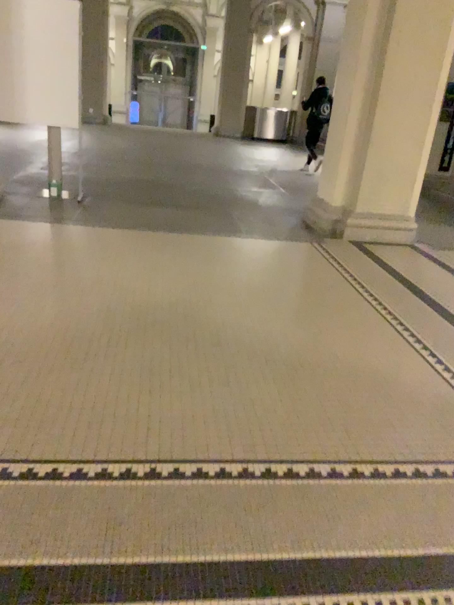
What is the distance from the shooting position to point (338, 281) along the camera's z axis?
3840mm

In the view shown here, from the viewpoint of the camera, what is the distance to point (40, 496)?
5.14 ft

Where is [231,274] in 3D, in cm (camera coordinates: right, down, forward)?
(4, -16, 369)

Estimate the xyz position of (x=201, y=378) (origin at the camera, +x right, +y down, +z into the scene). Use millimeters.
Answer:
(-115, 377, 2324)

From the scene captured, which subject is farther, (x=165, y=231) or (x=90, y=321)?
(x=165, y=231)

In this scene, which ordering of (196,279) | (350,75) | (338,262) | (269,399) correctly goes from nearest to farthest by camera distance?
(269,399) → (196,279) → (338,262) → (350,75)

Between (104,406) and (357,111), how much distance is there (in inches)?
157

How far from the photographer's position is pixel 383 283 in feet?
12.7

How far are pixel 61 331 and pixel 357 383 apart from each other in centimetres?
150

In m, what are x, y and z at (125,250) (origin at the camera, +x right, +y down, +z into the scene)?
(-0.78, -0.35, 3.92)

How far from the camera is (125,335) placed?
2.63m

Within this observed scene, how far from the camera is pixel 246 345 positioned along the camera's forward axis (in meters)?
2.68

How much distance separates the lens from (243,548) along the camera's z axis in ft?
4.78

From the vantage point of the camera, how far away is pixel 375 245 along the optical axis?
16.3ft

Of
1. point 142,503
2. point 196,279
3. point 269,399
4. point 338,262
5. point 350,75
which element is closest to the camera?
point 142,503

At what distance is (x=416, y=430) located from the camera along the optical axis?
2.10 metres

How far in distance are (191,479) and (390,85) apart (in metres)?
4.24

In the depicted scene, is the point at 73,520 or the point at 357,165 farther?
the point at 357,165

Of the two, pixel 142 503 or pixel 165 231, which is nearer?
pixel 142 503

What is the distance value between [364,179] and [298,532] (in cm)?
405

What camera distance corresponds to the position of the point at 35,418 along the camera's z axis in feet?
6.29

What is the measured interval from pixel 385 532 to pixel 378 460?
0.35m

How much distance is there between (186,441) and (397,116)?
4.05m
